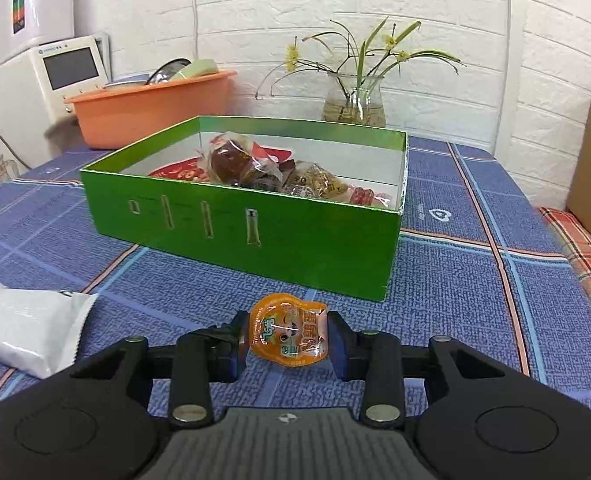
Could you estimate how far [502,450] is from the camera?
41 mm

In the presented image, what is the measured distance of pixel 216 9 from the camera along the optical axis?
575mm

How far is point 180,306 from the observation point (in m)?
0.212

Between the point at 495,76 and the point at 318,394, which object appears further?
the point at 495,76

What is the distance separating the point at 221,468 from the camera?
1.71 inches

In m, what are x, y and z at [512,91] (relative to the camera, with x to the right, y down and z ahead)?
(0.418, -0.284, 0.485)

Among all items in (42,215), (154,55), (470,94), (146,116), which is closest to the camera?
(42,215)

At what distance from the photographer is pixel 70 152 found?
56.8 cm

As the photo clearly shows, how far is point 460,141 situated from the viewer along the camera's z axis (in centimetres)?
58.1

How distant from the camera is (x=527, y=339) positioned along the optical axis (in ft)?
0.583

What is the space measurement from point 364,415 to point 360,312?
15.6cm

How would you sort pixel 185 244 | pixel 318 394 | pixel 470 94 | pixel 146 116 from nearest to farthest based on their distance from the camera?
1. pixel 318 394
2. pixel 185 244
3. pixel 146 116
4. pixel 470 94

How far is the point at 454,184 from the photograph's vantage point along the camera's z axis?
39.5 cm

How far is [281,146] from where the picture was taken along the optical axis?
39.7cm

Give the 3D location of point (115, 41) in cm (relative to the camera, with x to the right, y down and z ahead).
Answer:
(-48.1, -53.4, 66.9)

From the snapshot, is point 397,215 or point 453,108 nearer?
point 397,215

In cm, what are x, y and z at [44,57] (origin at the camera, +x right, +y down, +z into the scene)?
(-59.4, -43.4, 51.6)

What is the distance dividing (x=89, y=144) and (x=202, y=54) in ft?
1.052

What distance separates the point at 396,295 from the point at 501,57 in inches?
21.88

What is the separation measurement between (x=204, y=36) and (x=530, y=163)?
29.77 inches

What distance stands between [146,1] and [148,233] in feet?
2.345

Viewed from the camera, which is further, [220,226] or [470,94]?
[470,94]

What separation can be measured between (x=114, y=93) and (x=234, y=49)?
0.298 m
